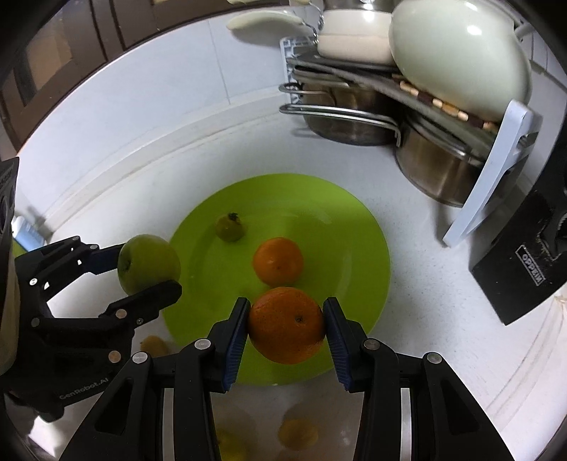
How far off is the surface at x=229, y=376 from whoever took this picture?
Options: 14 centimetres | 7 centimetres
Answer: 7 centimetres
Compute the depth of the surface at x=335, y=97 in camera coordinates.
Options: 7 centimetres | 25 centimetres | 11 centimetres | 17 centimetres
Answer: 25 centimetres
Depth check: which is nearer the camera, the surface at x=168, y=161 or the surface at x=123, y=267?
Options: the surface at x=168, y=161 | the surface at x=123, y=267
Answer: the surface at x=123, y=267
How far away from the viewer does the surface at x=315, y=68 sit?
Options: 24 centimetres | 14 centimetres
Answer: 24 centimetres
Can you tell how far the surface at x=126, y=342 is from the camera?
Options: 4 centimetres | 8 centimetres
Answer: 8 centimetres
